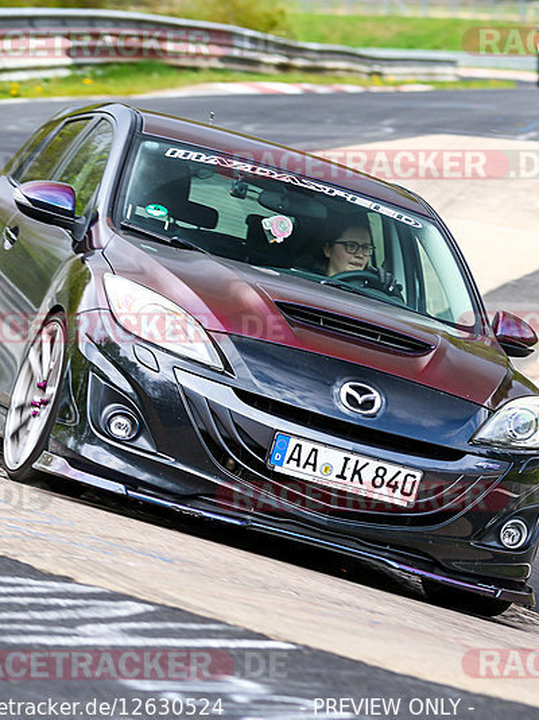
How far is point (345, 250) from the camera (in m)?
12.656
